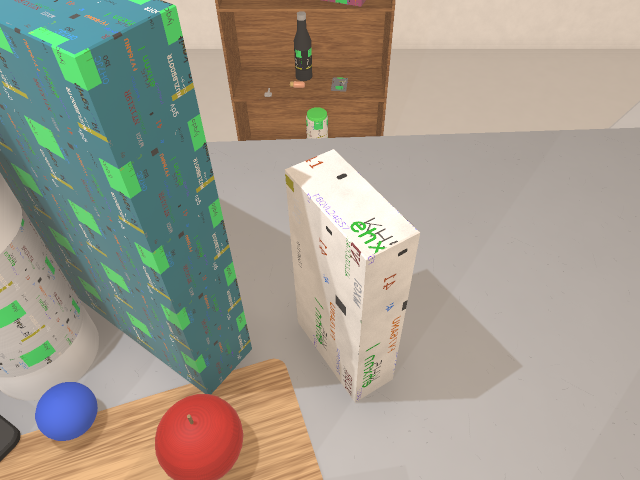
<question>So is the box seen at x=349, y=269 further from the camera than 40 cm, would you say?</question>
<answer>No</answer>
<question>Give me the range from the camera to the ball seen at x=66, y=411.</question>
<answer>I'd estimate 38.0 cm.</answer>
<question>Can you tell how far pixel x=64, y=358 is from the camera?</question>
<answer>41.5 cm from the camera.</answer>
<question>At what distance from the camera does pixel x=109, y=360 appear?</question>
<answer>Around 45.1 cm.</answer>
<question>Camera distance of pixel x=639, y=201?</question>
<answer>57.0 cm or so.</answer>
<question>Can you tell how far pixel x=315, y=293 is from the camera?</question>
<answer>Maybe 39.2 cm.</answer>
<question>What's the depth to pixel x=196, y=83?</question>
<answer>Its depth is about 246.0 cm.</answer>
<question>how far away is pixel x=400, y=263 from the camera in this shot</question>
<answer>Roughly 31.1 cm from the viewpoint.</answer>
